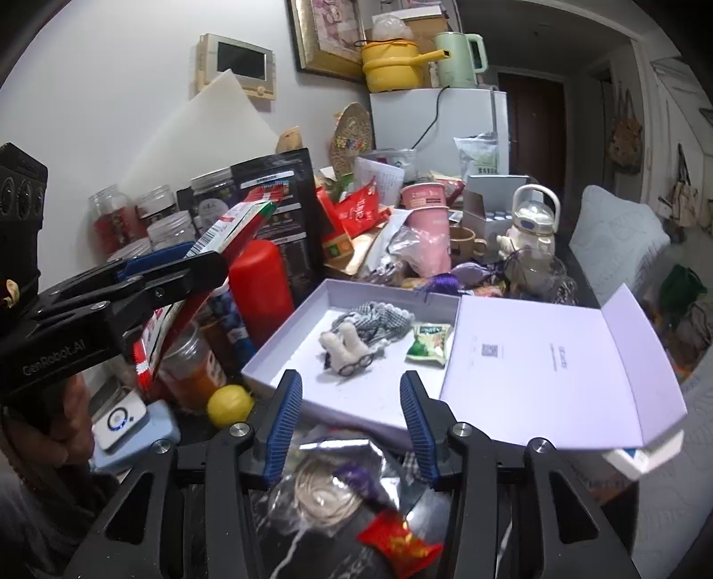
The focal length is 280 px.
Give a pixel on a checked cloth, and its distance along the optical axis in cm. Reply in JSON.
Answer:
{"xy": [378, 320], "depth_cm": 36.0}

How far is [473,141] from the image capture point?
519 millimetres

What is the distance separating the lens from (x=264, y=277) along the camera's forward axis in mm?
349

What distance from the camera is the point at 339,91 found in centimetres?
78.0

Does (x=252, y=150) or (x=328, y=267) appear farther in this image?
(x=252, y=150)

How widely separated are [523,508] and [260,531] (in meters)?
0.254

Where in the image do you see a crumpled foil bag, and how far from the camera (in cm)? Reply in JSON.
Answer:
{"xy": [356, 482], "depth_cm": 20.9}

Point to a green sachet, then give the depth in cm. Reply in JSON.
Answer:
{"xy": [427, 342], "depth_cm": 36.8}

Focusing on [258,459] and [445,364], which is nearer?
[258,459]

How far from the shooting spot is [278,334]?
0.356 metres

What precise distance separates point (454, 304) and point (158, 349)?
1.184 feet

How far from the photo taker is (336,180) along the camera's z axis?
2.114ft

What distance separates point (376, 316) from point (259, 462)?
11.87 inches

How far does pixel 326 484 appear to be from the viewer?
0.704 feet

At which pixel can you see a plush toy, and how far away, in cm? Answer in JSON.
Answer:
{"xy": [347, 348], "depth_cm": 33.7}

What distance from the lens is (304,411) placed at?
277mm

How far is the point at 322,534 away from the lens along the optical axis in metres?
0.187

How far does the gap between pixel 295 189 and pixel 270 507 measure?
424 mm

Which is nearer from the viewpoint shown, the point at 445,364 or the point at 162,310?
the point at 162,310

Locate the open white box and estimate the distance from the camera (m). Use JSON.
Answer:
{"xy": [307, 324], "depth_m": 0.419}

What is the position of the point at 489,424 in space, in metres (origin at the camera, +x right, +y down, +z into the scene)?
(0.119, 0.104, 0.199)

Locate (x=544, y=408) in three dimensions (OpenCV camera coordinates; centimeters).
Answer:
(17.7, 9.5, 19.1)
